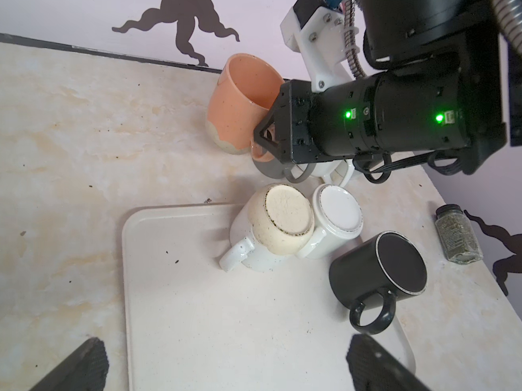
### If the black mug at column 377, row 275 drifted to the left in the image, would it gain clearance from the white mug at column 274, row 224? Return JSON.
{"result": "no"}

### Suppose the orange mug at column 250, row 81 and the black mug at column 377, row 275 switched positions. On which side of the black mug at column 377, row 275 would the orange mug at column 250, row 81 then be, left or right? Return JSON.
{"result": "right"}

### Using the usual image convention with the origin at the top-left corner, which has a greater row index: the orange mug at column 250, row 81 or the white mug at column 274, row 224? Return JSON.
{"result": "the white mug"}

